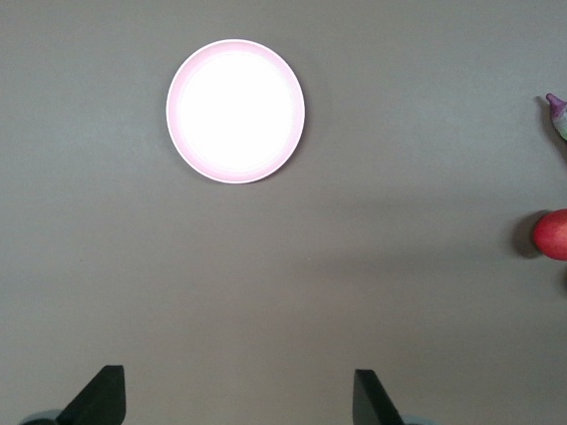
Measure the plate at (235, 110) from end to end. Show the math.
True span ≈ 19.8 cm
Endpoints: (235, 39), (235, 182)
Span in pixels = 182 − 39 = 143 px
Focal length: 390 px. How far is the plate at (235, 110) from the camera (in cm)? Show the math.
Depth = focal length × true span / span in pixels = 390 × 19.8 / 143 = 54.0 cm
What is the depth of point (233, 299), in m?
0.636
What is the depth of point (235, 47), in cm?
54.3
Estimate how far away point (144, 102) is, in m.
0.574
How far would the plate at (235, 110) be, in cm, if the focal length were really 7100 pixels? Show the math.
Depth = focal length × true span / span in pixels = 7100 × 19.8 / 143 = 983.1 cm
